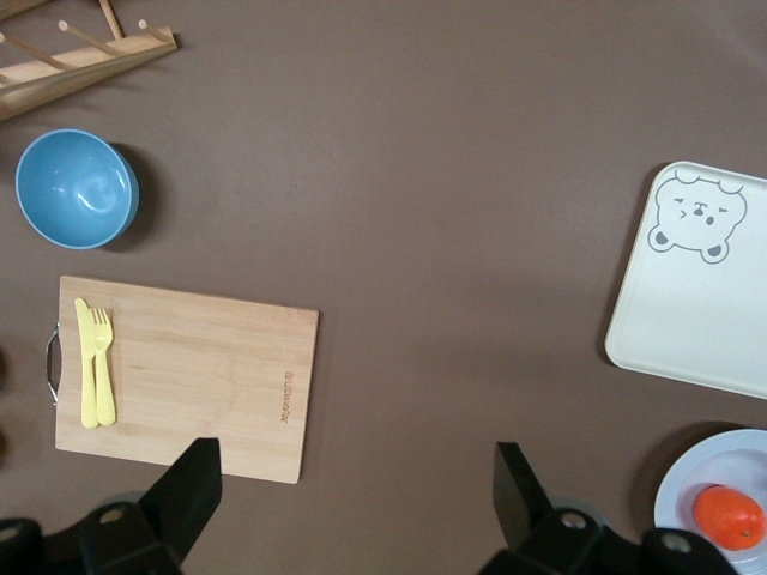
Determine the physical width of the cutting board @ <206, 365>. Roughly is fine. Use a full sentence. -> The span of the cutting board @ <206, 365> from edge to edge is 13 in.
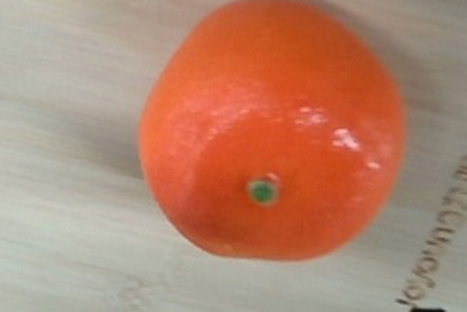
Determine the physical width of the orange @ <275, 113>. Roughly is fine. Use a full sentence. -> The span of the orange @ <275, 113> from edge to edge is 3 in.
